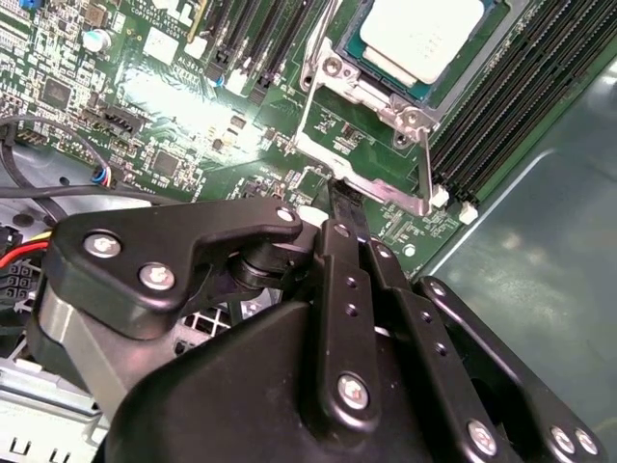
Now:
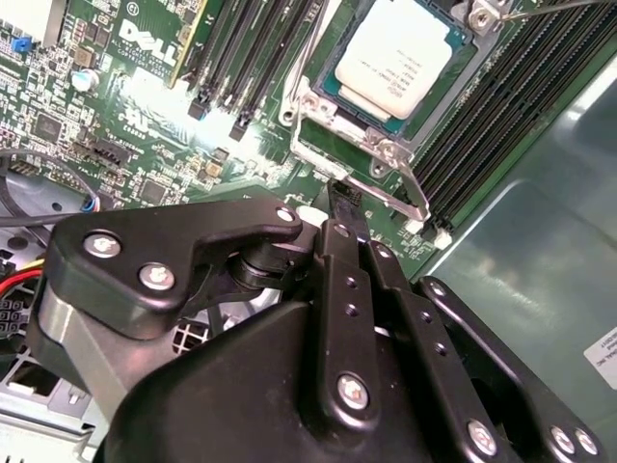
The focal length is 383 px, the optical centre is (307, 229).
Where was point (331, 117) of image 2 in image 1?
[353, 82]
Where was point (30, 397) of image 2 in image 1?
[38, 375]
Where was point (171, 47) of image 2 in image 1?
[187, 6]
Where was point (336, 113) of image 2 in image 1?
[360, 78]
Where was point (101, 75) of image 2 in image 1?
[113, 36]
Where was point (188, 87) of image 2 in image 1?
[205, 47]
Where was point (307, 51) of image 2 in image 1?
[330, 11]
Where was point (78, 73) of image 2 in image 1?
[90, 33]
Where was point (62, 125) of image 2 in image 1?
[71, 91]
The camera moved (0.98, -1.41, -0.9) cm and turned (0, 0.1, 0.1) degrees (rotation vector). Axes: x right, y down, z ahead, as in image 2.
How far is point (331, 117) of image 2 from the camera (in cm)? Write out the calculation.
Same point in image 1: (353, 82)
Lens distortion: small
Corrected for the turn = (353, 82) rotated by (0, -0.1, -0.1) degrees = (352, 82)
Shift in y = 82 − 117 = -35 px
Pixels from centre = 82 − 229 = -147 px
Depth = (focal length × move down − pixels from centre × move ahead) / shift = (383 × (-1.41) − (-147) × (-0.9)) / (-35) = (-540.03 − 132.3) / (-35) = -672.33 / (-35) = 19.2 cm
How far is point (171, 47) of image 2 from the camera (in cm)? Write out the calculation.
Same point in image 1: (187, 6)
Lens distortion: small
Corrected for the turn = (187, 6) rotated by (0, -0.1, -0.1) degrees = (186, 6)
Shift in y = 6 − 47 = -41 px
Pixels from centre = 6 − 229 = -223 px
Depth = (focal length × move down − pixels from centre × move ahead) / shift = (383 × (-1.41) − (-223) × (-0.9)) / (-41) = (-540.03 − 200.7) / (-41) = -740.73 / (-41) = 18.1 cm
